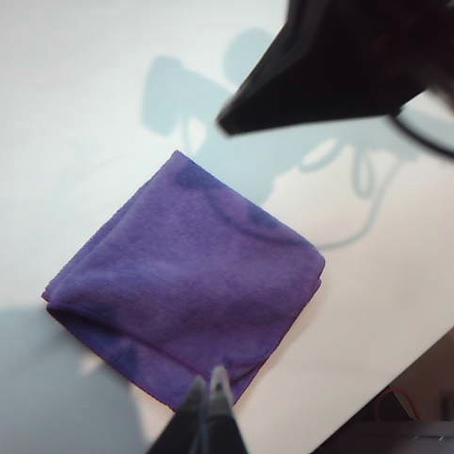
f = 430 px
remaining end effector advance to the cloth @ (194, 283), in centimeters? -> 17.3 centimeters
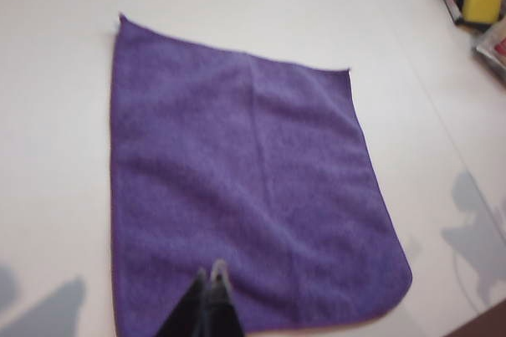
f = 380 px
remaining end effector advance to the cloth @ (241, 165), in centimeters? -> 24.6 centimeters
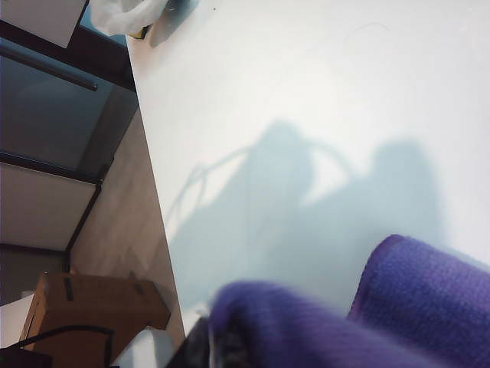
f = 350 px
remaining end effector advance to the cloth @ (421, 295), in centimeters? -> 2.8 centimeters
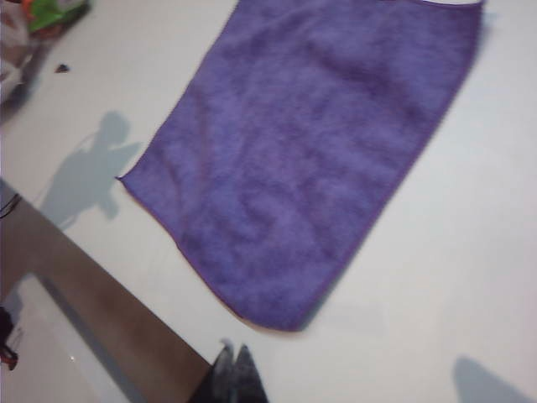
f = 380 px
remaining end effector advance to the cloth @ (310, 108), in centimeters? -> 27.8 centimeters
